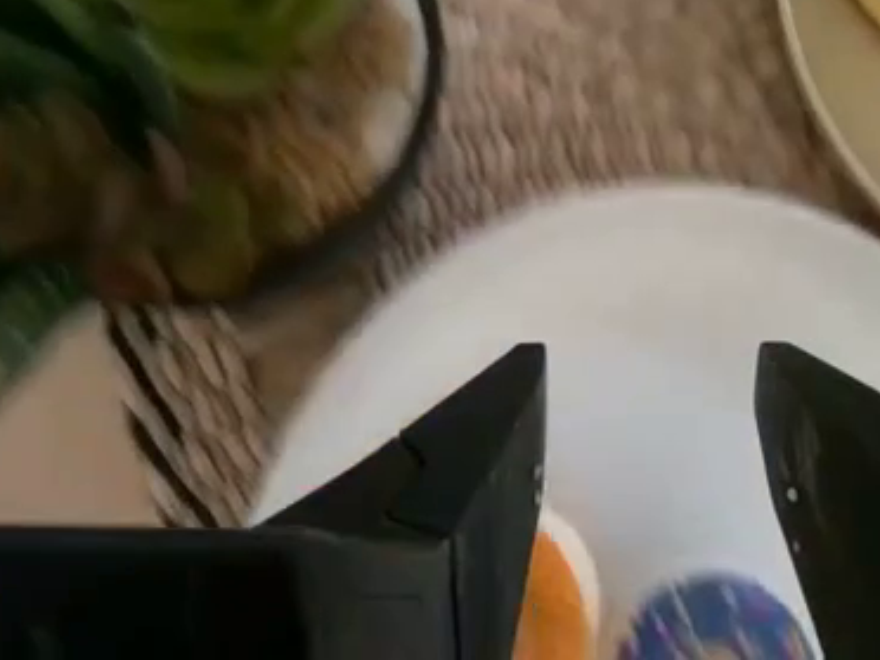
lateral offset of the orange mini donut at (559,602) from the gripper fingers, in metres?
0.010 metres to the left, approximately.
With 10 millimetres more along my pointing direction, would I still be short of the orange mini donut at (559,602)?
yes
